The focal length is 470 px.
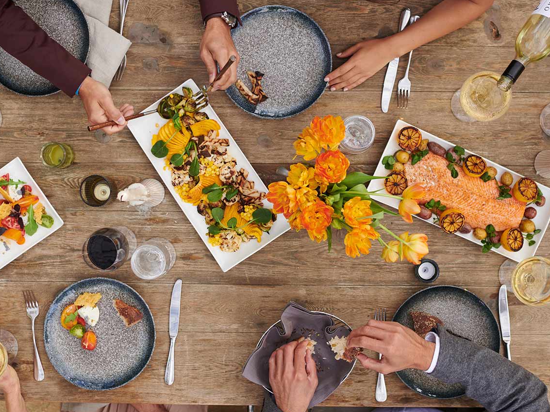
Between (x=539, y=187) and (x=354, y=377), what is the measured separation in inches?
28.8

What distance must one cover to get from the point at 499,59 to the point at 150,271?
114cm

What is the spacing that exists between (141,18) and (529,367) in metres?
1.47

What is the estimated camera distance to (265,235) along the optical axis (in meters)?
1.31

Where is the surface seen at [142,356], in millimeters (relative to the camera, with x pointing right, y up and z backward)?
(-367, -419, -1314)

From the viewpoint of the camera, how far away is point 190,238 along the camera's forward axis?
4.36 feet

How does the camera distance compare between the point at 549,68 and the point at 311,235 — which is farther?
the point at 549,68

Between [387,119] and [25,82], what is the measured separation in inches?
40.3

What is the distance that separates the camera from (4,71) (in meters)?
1.30

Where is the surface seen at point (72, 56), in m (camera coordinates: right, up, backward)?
(-0.54, 0.39, -1.22)

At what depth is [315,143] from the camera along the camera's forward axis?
37.0 inches

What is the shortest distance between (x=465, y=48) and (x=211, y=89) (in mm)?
725

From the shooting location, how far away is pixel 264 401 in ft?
4.40

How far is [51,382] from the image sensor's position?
132cm

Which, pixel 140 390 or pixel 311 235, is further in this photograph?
pixel 140 390

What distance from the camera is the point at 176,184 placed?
4.23 feet

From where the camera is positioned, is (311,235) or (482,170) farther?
(482,170)

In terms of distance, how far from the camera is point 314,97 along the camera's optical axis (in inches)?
51.7

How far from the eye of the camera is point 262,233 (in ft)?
4.26

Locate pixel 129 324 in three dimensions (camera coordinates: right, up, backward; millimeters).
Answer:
(-401, -325, -1301)

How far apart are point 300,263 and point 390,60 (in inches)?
24.4
